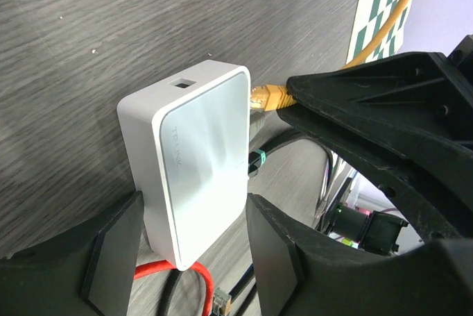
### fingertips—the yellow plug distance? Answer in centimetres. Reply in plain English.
Straight-line range from the fingertips to the yellow plug: 7.3 cm.

